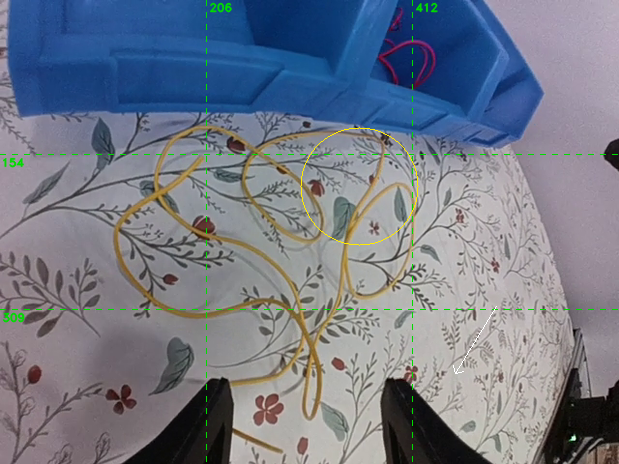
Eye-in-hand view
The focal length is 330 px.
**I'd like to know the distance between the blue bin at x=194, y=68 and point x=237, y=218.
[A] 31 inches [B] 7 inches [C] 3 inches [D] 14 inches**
C

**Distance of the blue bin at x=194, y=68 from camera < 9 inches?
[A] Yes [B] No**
A

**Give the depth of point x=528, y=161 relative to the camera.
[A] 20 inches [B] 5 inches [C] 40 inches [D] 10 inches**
A

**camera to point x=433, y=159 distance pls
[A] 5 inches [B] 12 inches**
B

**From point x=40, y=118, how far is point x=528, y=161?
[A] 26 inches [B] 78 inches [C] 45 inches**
A

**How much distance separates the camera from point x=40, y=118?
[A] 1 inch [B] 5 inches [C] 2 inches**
B

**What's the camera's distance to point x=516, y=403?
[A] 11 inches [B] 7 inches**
A

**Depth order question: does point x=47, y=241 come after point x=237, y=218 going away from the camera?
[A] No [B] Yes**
A

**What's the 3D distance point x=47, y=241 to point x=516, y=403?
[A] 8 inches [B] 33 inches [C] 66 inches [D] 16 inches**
D

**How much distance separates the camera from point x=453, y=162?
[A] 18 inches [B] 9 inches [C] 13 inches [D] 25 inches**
C

